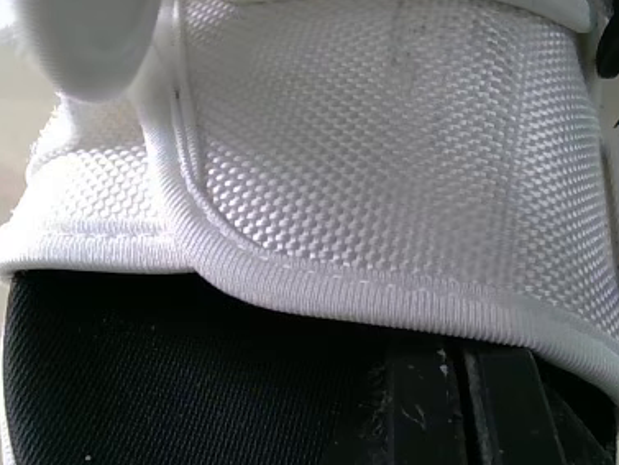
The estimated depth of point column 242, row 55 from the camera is 3.8 inches.
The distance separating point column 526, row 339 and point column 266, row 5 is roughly 2.4 inches.
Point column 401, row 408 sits 2.5 inches from the camera.
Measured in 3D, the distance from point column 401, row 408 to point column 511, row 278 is 1.1 inches.
